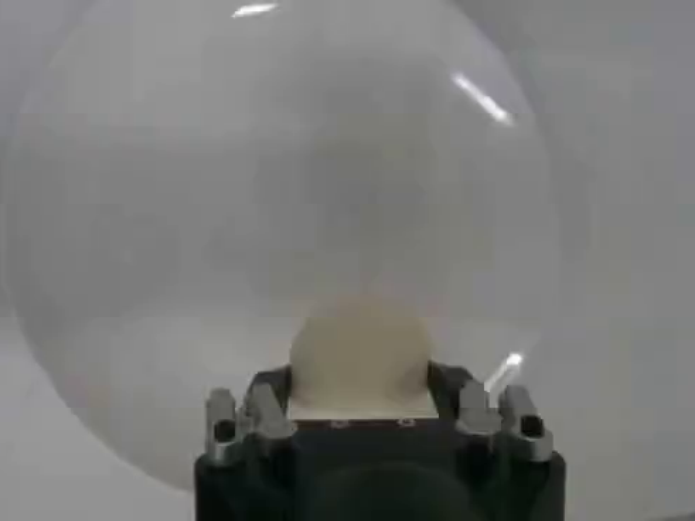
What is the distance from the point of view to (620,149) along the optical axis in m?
0.33

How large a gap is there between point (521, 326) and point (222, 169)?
0.683ft

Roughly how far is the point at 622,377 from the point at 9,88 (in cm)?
42.6

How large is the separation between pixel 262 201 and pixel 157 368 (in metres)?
0.11

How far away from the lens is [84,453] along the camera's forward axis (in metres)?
0.25

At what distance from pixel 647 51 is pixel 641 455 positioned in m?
0.29

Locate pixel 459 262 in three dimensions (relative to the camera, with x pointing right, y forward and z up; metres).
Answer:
(0.070, 0.292, -0.001)

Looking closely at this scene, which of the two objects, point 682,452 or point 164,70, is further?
point 682,452

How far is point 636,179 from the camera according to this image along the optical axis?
330 millimetres

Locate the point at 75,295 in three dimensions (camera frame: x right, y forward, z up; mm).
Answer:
(-144, 239, -18)

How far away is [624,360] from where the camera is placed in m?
0.33

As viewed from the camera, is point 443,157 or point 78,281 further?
point 443,157

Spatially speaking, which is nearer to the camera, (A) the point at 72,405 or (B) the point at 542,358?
(A) the point at 72,405

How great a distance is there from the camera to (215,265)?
261 mm

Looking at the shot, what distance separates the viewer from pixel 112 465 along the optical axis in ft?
0.83

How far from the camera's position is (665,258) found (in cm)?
33.7

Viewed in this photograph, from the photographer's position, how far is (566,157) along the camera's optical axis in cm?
31.7
